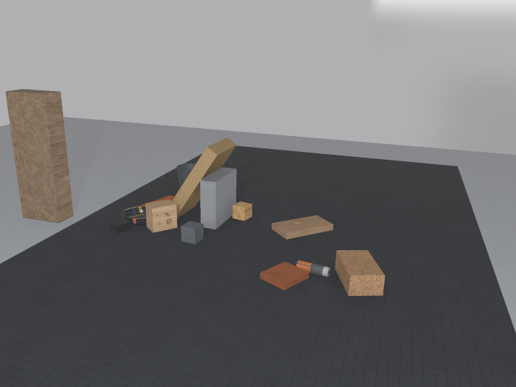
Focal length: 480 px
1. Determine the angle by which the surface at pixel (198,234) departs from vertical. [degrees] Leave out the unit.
0
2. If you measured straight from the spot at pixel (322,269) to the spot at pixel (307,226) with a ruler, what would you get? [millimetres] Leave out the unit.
216
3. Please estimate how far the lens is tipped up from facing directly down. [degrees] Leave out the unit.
72
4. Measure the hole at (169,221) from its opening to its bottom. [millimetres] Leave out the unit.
9
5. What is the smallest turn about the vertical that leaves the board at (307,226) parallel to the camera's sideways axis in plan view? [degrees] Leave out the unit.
28
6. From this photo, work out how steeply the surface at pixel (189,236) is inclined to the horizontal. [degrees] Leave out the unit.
90
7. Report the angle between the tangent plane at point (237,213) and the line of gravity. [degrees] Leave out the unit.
0
